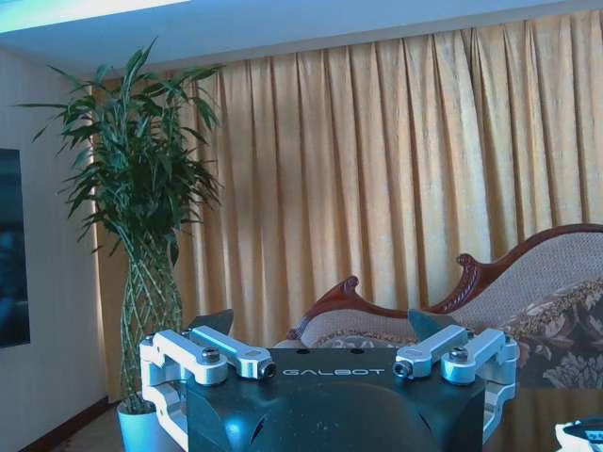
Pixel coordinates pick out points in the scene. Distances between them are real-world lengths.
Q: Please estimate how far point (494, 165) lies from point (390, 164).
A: about 0.63 meters
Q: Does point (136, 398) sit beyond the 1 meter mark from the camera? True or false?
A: true
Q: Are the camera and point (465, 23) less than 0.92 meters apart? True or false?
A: false
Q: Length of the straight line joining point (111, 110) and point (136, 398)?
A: about 1.41 meters
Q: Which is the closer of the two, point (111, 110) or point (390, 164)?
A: point (111, 110)
